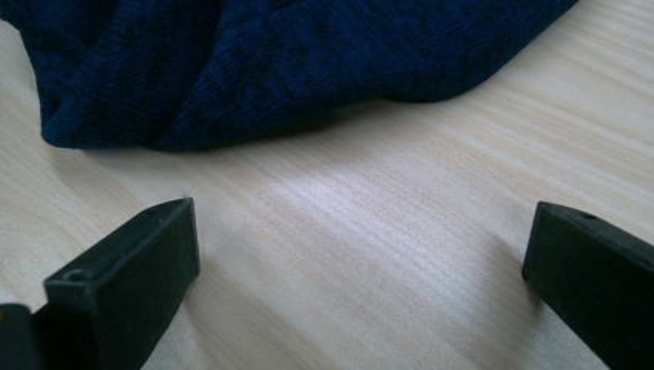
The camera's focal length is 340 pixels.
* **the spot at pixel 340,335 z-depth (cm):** 9.2
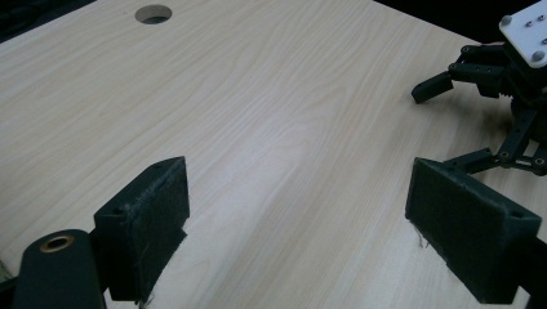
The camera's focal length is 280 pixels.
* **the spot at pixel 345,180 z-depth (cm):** 26.3
